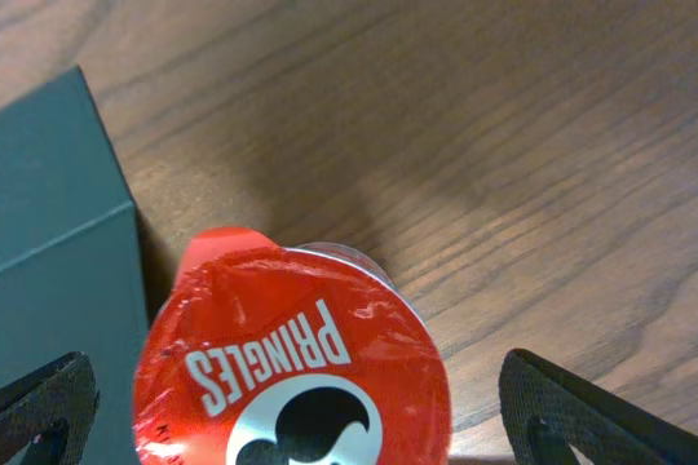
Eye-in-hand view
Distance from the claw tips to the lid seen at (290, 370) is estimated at 4mm.
